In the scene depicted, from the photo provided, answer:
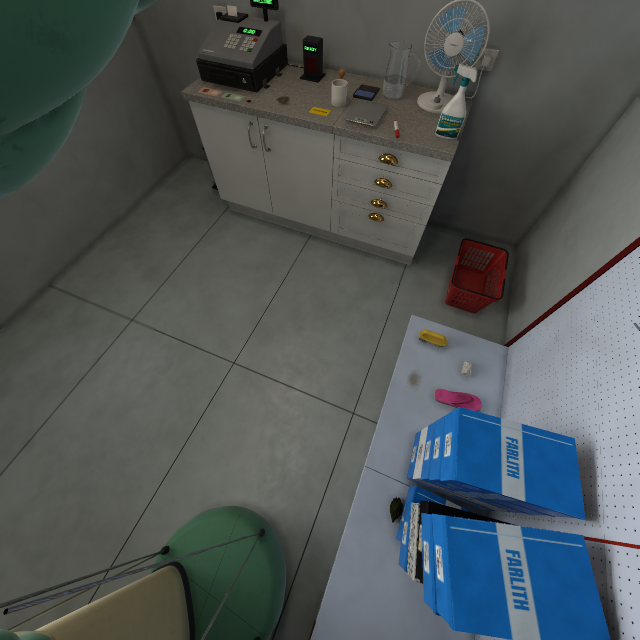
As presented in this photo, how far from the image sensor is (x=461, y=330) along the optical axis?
74.58 inches

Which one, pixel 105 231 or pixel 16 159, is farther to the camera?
pixel 105 231

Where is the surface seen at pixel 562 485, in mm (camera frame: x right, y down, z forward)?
(660, 451, 816)

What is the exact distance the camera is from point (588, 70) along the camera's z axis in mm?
1392

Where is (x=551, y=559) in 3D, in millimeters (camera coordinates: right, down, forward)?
(545, 563, 705)

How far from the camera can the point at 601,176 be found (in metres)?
1.46

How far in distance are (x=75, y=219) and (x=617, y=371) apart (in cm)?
297.1

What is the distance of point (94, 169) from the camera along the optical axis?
208.5 centimetres

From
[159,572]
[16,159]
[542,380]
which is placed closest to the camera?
[16,159]

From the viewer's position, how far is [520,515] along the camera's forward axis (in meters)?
1.09

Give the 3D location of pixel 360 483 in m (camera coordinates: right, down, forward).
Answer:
(0.180, 0.728, 1.335)

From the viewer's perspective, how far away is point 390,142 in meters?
1.44

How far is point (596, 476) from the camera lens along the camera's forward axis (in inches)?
33.04

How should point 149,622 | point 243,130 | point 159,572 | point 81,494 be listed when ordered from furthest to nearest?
1. point 243,130
2. point 81,494
3. point 159,572
4. point 149,622

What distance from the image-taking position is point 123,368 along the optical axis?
5.778 feet

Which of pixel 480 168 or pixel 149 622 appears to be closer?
pixel 149 622

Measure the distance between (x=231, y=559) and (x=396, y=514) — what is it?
0.68 metres

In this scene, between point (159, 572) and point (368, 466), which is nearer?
point (159, 572)

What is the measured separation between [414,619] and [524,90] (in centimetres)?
242.7

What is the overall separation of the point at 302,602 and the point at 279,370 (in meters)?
1.03

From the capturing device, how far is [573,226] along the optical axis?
5.070 feet

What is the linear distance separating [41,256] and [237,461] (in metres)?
1.86

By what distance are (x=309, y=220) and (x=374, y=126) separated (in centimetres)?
75.8
